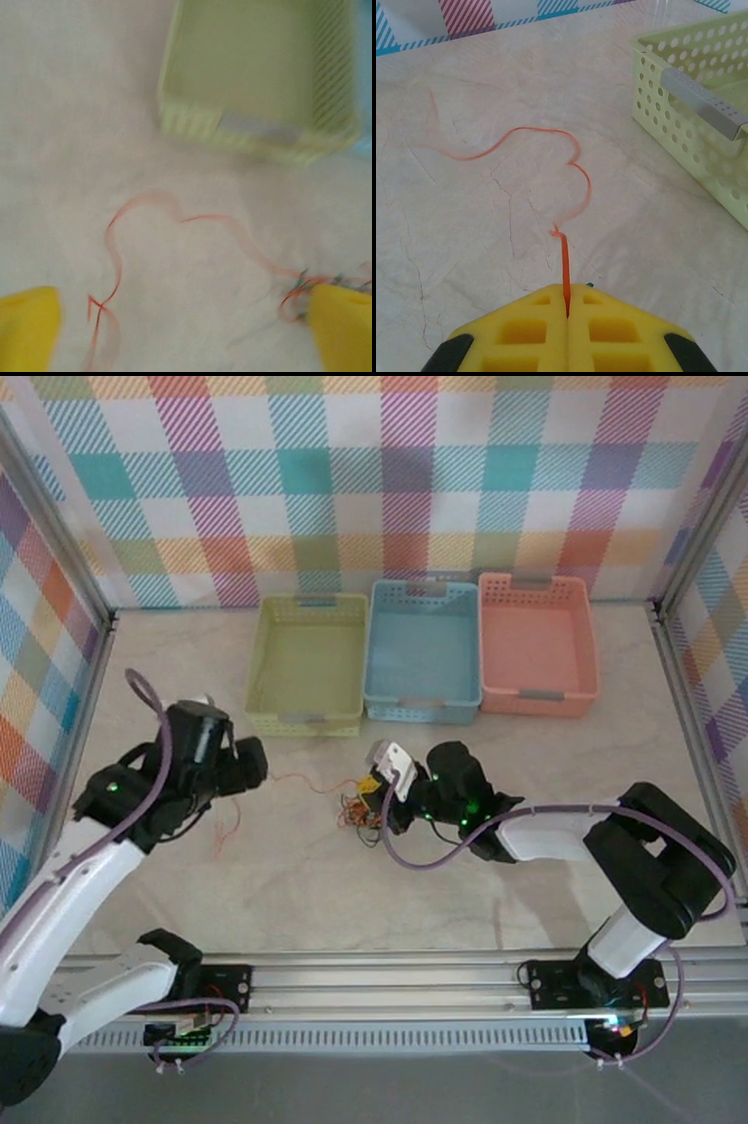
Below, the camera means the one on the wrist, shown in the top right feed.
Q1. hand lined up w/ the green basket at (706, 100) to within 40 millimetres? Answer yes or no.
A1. no

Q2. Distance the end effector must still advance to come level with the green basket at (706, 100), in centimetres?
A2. 14.0 centimetres

